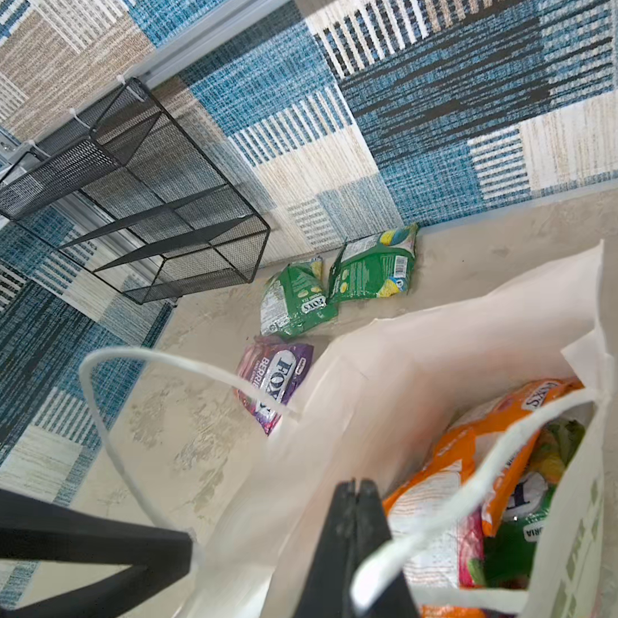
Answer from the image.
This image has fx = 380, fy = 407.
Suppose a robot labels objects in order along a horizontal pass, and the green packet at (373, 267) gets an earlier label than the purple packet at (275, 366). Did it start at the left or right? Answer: right
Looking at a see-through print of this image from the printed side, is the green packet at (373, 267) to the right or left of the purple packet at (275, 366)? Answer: right
